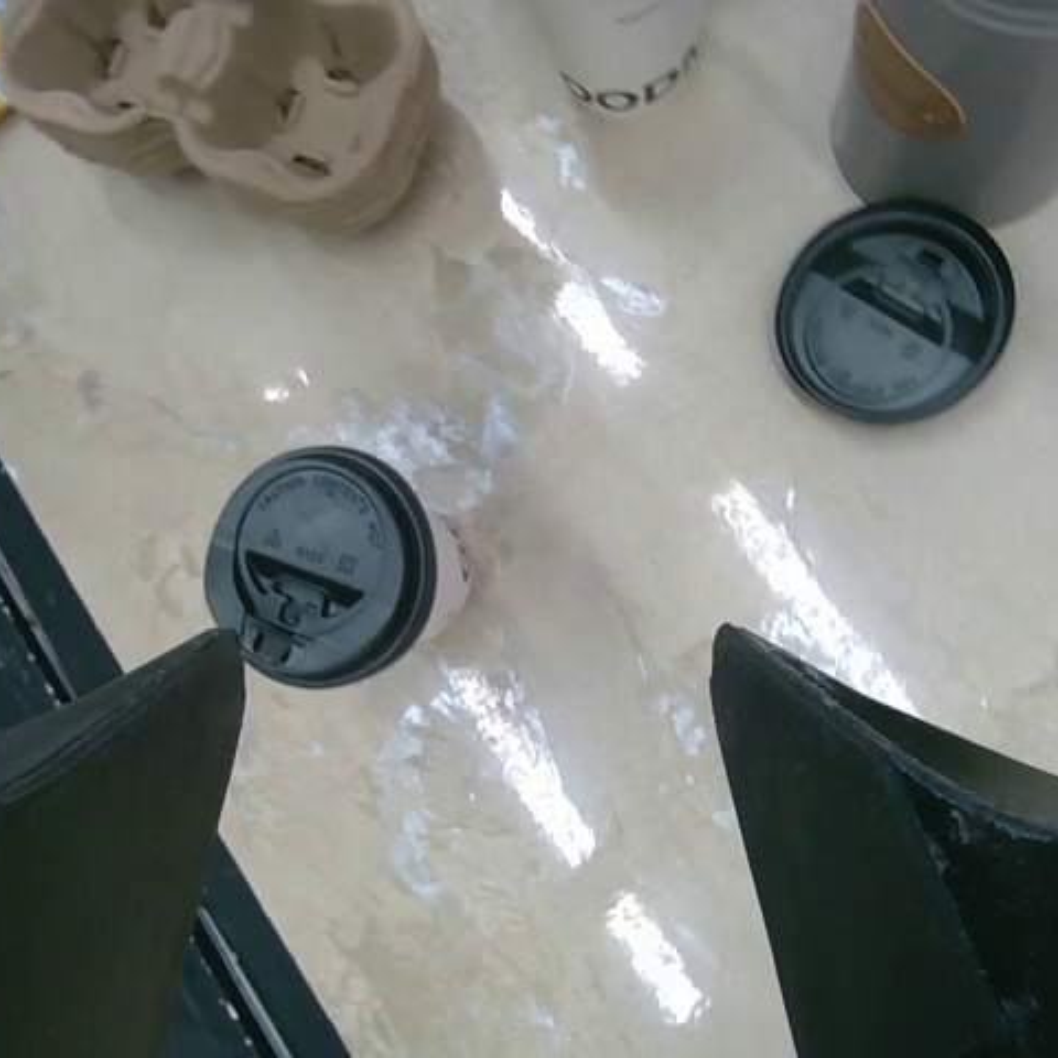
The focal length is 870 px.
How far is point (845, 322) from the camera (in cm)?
37.6
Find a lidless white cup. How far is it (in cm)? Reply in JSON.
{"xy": [624, 54], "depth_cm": 35.2}
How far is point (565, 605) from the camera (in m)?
0.41
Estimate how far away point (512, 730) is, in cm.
40.8
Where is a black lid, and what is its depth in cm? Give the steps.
Location: (893, 320)
Edge pixels: (844, 414), (947, 209)
Apparent size = sqrt((947 - 844)**2 + (414 - 209)**2) = 229 px
Physical size ~ 9.1 cm
Distance from the camera = focal length * physical size / apparent size = 870 * 9.1 / 229 = 34.6 cm
